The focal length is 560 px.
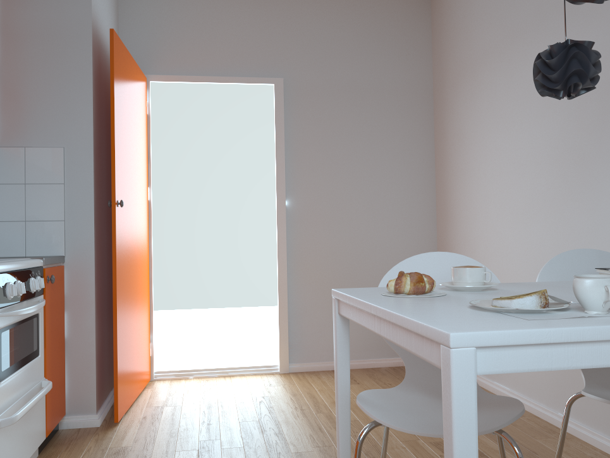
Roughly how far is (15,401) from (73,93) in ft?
5.06

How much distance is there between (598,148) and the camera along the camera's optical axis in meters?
2.43

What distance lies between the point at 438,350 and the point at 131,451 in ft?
6.47

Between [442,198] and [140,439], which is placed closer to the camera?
[140,439]

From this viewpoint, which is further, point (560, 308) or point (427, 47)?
point (427, 47)

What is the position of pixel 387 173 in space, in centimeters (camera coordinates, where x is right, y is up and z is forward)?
(60, 40, 407)

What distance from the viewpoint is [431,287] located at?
146 cm

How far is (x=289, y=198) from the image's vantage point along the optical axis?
394 centimetres

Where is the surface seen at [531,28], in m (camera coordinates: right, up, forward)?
(1.16, 1.03, 2.91)

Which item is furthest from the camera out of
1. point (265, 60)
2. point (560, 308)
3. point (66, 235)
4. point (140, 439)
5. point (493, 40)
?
point (265, 60)

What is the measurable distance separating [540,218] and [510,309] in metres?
1.97

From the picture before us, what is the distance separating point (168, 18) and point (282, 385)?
2.58m

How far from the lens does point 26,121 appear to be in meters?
2.79

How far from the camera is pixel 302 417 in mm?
2913

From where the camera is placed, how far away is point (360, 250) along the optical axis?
158 inches

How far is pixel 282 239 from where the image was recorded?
390 centimetres

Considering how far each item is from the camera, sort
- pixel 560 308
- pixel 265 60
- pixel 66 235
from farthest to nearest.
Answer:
pixel 265 60
pixel 66 235
pixel 560 308

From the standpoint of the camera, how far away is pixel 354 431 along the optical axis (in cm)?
268

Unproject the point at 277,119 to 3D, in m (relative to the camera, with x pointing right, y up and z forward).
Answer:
(-0.19, 0.77, 3.91)

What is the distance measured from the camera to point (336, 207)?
3999mm

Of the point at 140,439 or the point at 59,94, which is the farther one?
the point at 59,94

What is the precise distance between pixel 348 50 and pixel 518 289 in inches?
113

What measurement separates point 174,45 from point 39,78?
1.22 m
